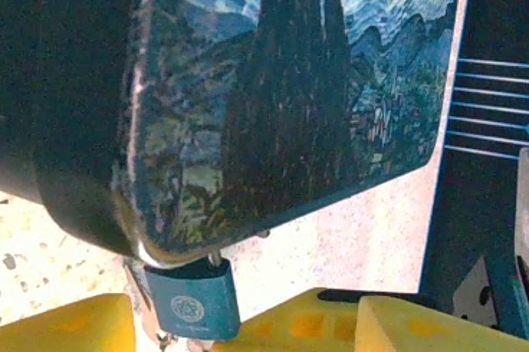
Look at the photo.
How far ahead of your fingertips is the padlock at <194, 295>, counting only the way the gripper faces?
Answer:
About 4.9 centimeters.
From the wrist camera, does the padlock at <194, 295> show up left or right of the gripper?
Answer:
Left.
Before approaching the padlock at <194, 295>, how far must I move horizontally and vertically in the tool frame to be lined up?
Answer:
Left: 1.4 centimeters, down: 4.2 centimeters.
